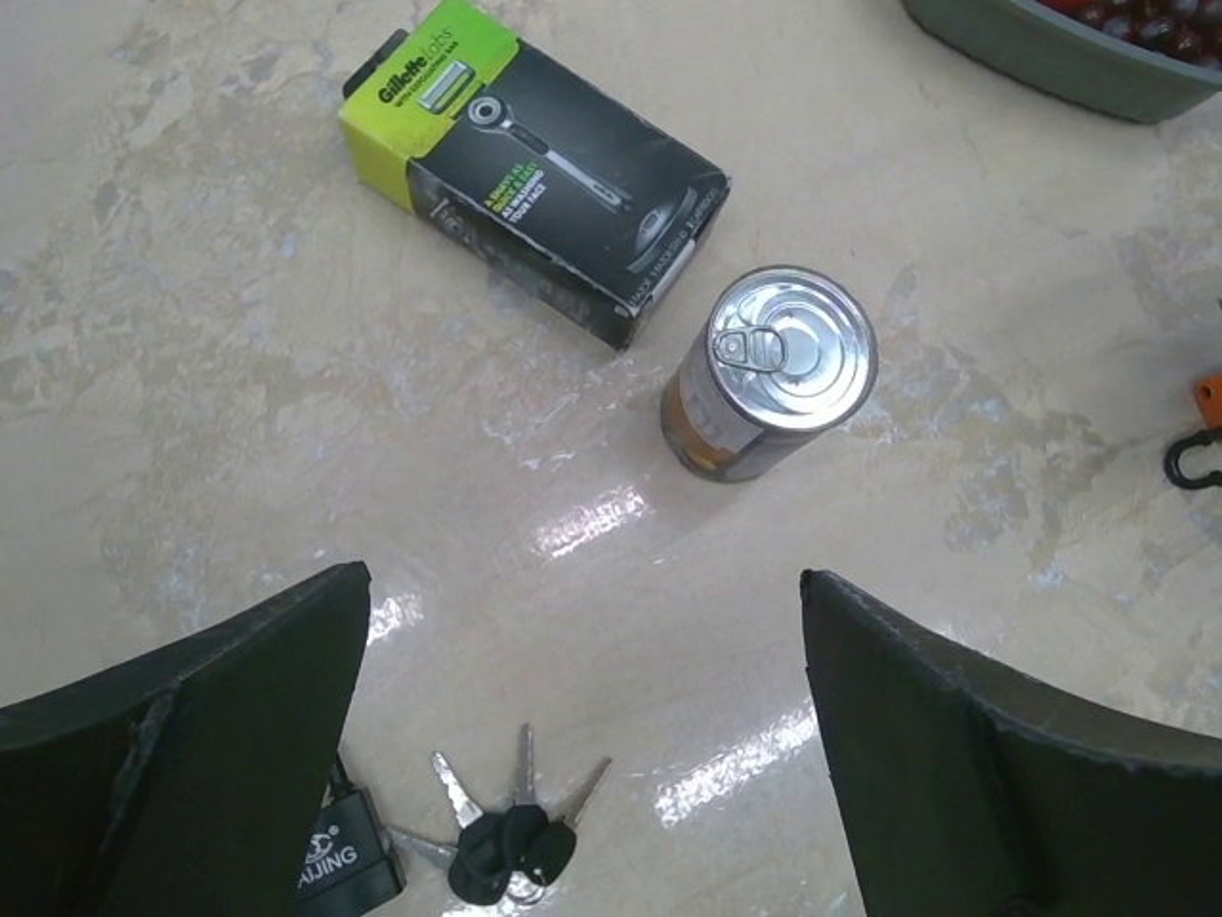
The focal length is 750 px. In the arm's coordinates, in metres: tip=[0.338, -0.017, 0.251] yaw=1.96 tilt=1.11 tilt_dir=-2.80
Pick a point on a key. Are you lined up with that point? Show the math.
Key: at (554, 849)
Going straight down, the gripper lands at: (556, 635)
Gap right in the picture: about 0.001 m
Gap up in the picture: about -0.098 m
Picture right, in the arm's axes = (cos(yaw), sin(yaw)) = (cos(1.96), sin(1.96)) = (-0.379, 0.925)
Picture up, in the arm's axes = (-sin(yaw), cos(yaw)) = (-0.925, -0.379)
Move = gap right * picture right + gap up * picture up = 0.001 * (-0.379, 0.925) + (-0.098) * (-0.925, -0.379) = (0.090, 0.038) m
Goal = tip + move = (0.338, -0.017) + (0.090, 0.038) = (0.428, 0.021) m
Length of the move = sqrt(0.090^2 + 0.038^2) = 0.098 m
Lined up (within 0.02 m)? 0.098 >= 0.02, so no
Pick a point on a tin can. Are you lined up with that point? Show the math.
Tin can: at (778, 367)
Going straight down, the gripper lands at: (556, 635)
Gap right in the picture: about 0.087 m
Gap up in the picture: about 0.105 m
Picture right, in the arm's axes = (cos(yaw), sin(yaw)) = (cos(1.96), sin(1.96)) = (-0.379, 0.925)
Picture up, in the arm's axes = (-sin(yaw), cos(yaw)) = (-0.925, -0.379)
Move = gap right * picture right + gap up * picture up = 0.087 * (-0.379, 0.925) + 0.105 * (-0.925, -0.379) = (-0.130, 0.041) m
Goal = tip + move = (0.338, -0.017) + (-0.130, 0.041) = (0.208, 0.024) m
Length of the move = sqrt((-0.130)^2 + 0.041^2) = 0.136 m
Lined up (within 0.02 m)? 0.136 >= 0.02, so no
